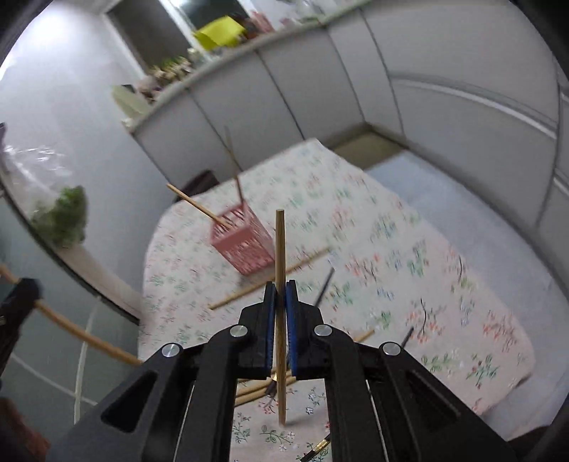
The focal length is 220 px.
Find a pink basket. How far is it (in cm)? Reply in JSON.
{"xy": [242, 245], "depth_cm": 33.1}
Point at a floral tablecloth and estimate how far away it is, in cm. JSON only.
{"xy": [391, 249], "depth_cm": 27.7}
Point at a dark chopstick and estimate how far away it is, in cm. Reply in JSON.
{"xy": [323, 288], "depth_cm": 29.1}
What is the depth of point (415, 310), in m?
0.206
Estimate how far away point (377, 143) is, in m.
1.037
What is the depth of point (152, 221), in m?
0.852
